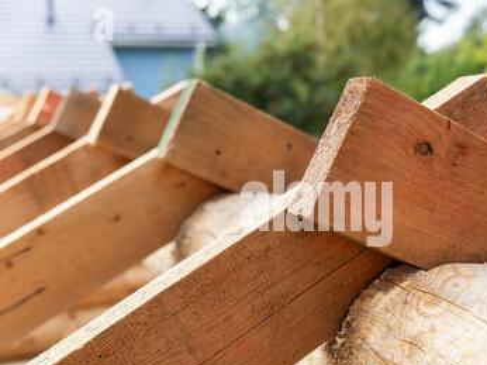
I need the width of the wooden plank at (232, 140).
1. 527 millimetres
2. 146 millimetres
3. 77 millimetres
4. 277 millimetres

2. 146 millimetres

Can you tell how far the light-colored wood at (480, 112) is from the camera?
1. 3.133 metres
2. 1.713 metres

2. 1.713 metres

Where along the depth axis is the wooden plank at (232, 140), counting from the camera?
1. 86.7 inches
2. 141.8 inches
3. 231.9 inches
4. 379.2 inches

1. 86.7 inches

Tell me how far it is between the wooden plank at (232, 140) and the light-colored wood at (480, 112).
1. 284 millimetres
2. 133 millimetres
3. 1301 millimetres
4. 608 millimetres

4. 608 millimetres

